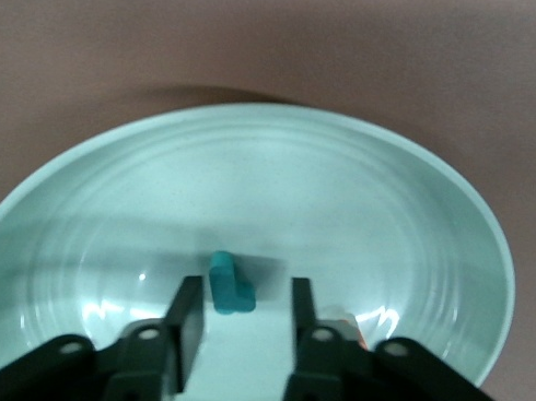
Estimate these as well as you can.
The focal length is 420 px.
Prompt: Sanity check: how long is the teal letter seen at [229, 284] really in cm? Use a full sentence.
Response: The object referred to as the teal letter seen at [229, 284] is roughly 2.3 cm long.

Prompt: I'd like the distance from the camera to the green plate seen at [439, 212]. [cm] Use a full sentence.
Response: The z-distance from the camera to the green plate seen at [439, 212] is 15.1 cm.

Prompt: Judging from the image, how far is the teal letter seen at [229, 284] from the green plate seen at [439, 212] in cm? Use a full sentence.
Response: The estimated distance from the green plate seen at [439, 212] to the teal letter seen at [229, 284] is 8.1 cm.

